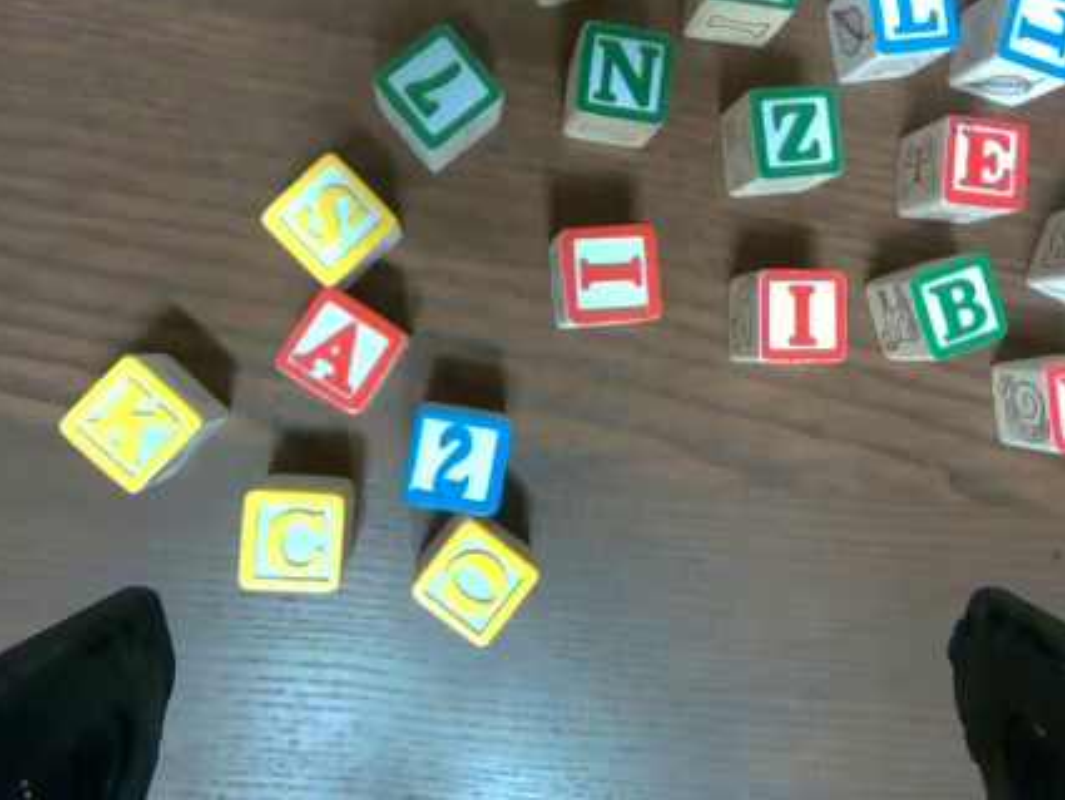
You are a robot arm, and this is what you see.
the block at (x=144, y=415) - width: 0.036 meters
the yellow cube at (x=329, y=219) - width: 0.032 meters
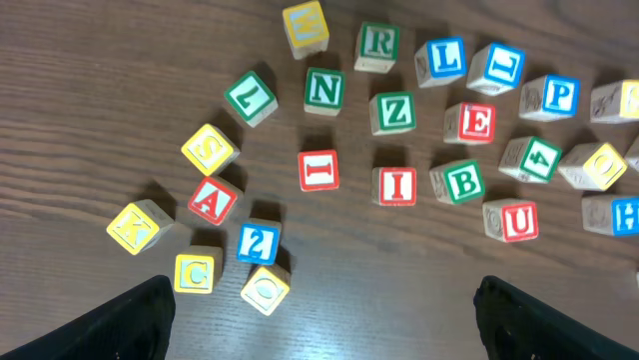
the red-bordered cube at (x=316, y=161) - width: 0.031 meters
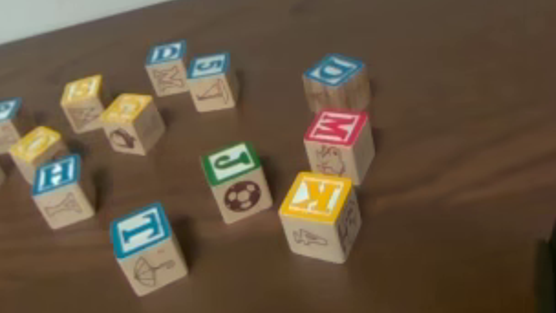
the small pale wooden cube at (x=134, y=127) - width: 0.041 meters
